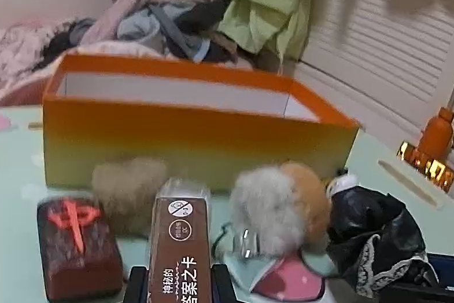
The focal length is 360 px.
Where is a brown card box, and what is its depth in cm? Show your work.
Position in the image: (182, 260)
Opposite edges: (147, 281), (210, 279)
Size in the image = sqrt((210 - 147)^2 + (281 - 279)^2) = 63 px
Real size: about 1.8 cm
Depth = focal length * real size / size in the image = 360 * 1.8 / 63 = 10.3 cm
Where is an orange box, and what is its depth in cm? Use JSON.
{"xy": [196, 139], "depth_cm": 25.2}
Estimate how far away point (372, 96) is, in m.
0.849
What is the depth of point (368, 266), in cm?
17.2
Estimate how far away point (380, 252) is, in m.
0.168
